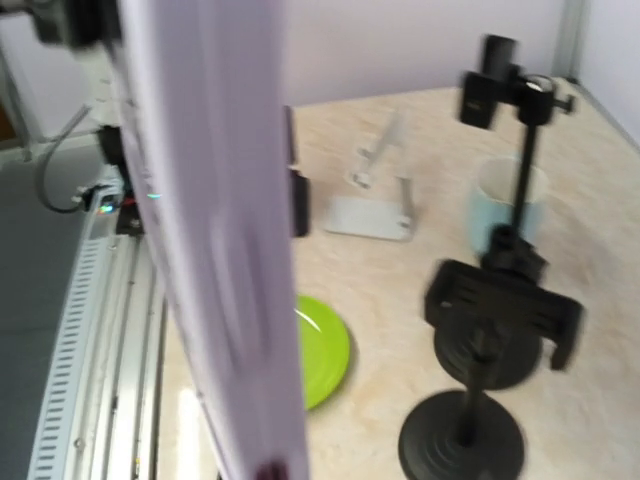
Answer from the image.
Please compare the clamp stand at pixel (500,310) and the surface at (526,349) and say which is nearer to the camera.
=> The clamp stand at pixel (500,310) is the nearer one.
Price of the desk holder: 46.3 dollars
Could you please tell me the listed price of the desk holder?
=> 46.3 dollars
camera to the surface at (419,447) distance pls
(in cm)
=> Around 42.1 centimetres.
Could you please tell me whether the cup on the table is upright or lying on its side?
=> The cup is standing upright.
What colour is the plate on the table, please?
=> Bright lime green
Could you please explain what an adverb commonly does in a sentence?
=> An adverb commonly modifies a verb, an adjective or another adverb, often telling how, when or where something happens.
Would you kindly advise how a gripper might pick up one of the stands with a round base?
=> It would be best to grip it firmly by its upright pole and lift it straight up, keeping the base level.
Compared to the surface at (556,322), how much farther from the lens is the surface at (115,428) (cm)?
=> The gap is 25.6 centimetres.
